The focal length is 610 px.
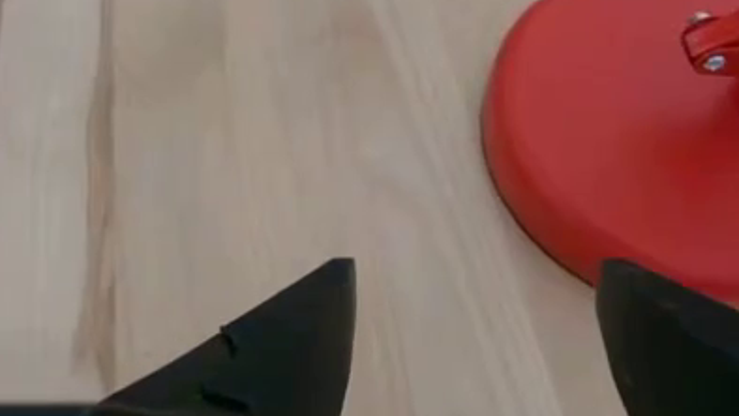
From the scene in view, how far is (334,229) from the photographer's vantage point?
0.225 m

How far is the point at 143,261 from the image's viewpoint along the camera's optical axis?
223 mm

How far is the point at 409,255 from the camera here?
220 millimetres

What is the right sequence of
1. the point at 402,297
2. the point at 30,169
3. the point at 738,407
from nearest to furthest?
the point at 738,407, the point at 402,297, the point at 30,169

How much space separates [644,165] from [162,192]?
0.174 meters

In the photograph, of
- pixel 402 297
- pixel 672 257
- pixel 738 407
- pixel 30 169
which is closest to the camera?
pixel 738 407

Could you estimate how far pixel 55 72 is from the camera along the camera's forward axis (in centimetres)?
25.8

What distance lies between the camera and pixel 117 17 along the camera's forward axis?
0.270m

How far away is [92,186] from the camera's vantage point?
0.235m

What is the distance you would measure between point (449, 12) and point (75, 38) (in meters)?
0.161

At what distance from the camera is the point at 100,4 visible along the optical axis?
0.896ft

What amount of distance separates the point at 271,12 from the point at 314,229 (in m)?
0.106

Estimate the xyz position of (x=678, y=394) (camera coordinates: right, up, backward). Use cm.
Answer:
(4.1, -2.5, -7.8)

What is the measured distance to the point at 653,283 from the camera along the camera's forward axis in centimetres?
9.0

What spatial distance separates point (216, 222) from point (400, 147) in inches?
2.94

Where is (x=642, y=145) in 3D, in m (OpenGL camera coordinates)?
(0.096, 0.022, -0.206)

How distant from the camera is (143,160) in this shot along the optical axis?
240 mm

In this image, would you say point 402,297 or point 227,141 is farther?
point 227,141

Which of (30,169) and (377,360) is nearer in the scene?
(377,360)

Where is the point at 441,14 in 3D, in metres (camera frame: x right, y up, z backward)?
(0.032, 0.087, -0.267)
